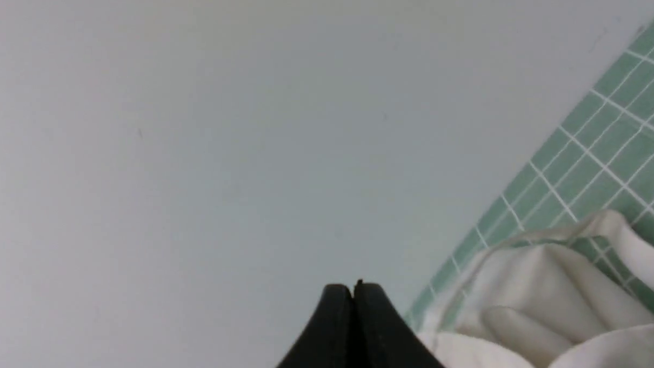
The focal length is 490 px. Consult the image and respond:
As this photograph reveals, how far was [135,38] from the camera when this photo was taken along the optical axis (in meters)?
0.475

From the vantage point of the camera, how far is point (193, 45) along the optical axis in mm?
485

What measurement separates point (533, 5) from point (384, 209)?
0.888ft

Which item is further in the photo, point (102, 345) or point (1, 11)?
point (102, 345)

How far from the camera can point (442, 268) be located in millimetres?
628

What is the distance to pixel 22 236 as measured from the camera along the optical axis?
0.550 m

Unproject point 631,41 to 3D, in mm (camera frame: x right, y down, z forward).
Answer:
(328, -153, 532)

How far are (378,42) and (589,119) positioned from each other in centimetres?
25.0

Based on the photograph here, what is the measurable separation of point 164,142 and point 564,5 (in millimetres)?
441

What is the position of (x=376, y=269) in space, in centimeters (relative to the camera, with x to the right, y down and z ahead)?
(6.3, 10.9, 62.5)

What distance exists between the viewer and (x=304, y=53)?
0.501m

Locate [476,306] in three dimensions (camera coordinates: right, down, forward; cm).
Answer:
(13.1, 10.7, 42.8)

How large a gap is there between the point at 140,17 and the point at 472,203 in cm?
42.0

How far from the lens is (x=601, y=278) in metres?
0.408

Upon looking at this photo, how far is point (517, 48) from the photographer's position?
52.4 cm

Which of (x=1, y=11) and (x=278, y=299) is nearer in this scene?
(x=1, y=11)

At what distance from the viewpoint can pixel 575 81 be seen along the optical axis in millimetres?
546

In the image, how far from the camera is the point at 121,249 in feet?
1.869

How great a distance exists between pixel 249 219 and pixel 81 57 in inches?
9.46

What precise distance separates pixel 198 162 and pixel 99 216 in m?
0.129
